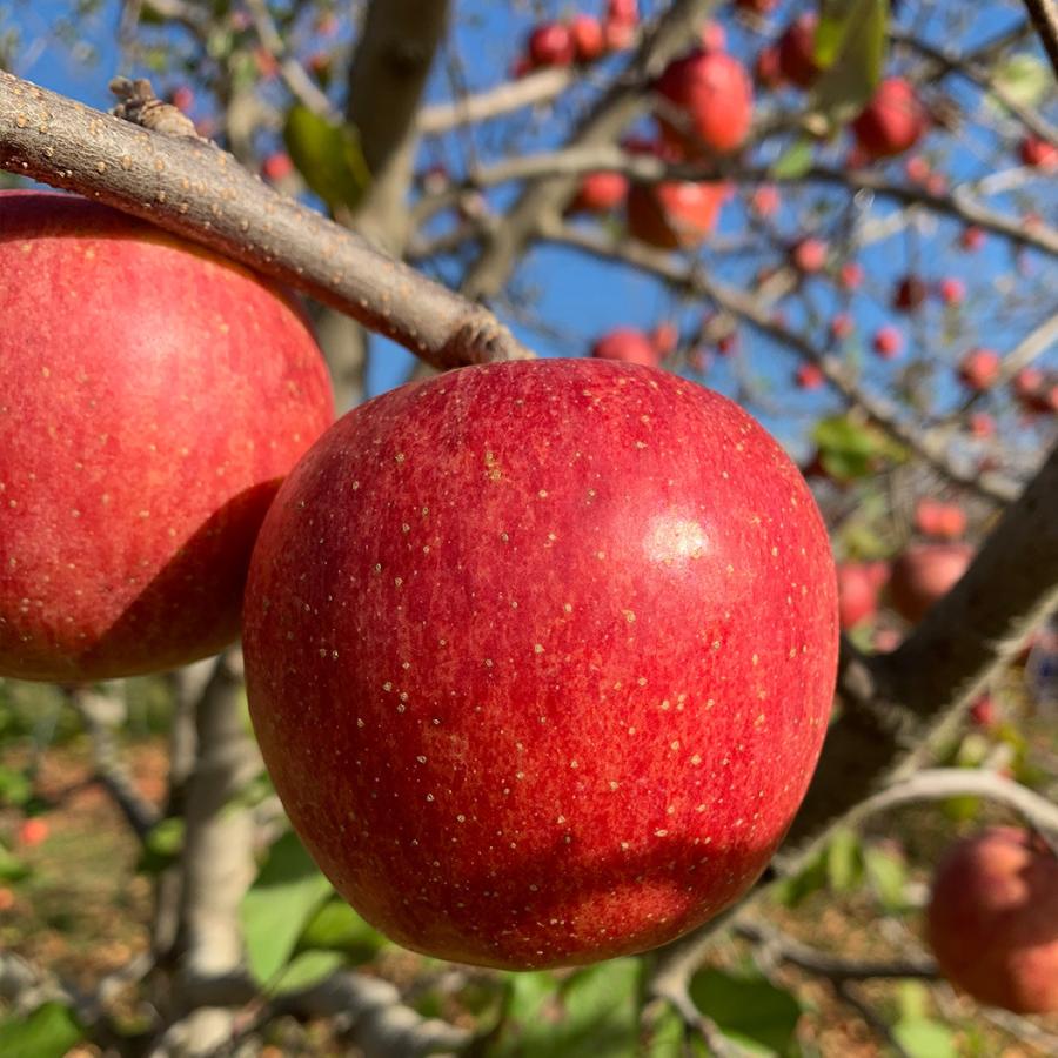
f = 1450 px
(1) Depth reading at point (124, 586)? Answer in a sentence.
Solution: From the viewpoint of this photo, point (124, 586) is 0.210m away.
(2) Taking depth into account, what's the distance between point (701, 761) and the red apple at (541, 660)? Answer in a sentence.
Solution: Measured in 3D, the distance from point (701, 761) to the red apple at (541, 660) is 0.026m.
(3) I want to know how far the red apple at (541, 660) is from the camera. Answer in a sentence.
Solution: The camera depth at the red apple at (541, 660) is 0.188m.
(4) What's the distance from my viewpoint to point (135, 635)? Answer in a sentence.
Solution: The camera depth at point (135, 635) is 0.213m.
